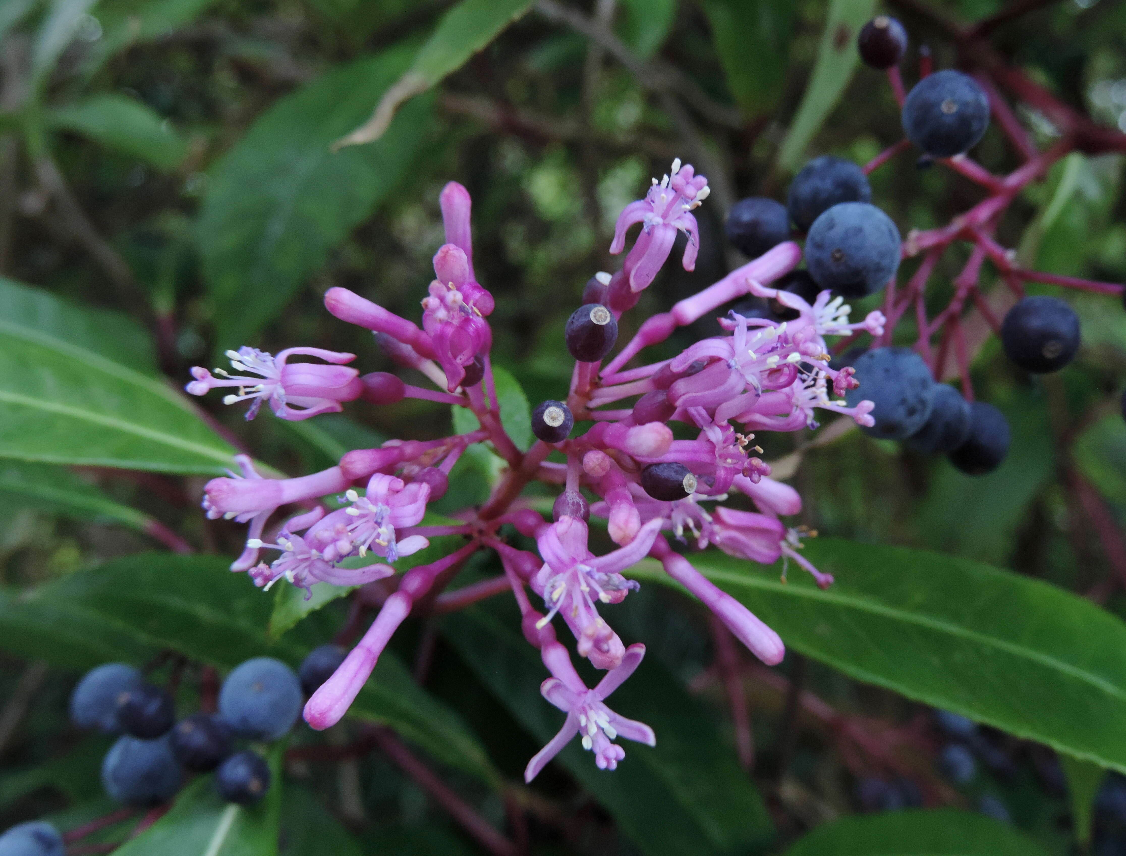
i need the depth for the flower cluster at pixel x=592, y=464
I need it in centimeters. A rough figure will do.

Around 12 cm.

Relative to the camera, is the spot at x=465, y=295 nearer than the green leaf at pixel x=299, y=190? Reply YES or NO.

YES.

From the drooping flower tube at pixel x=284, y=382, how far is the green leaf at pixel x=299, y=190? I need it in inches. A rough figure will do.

Around 5 in.

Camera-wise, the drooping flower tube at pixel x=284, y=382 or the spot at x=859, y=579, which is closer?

The drooping flower tube at pixel x=284, y=382.

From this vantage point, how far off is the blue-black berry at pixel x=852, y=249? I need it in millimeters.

Around 130 mm.

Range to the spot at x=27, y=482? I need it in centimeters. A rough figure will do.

Around 19 cm.

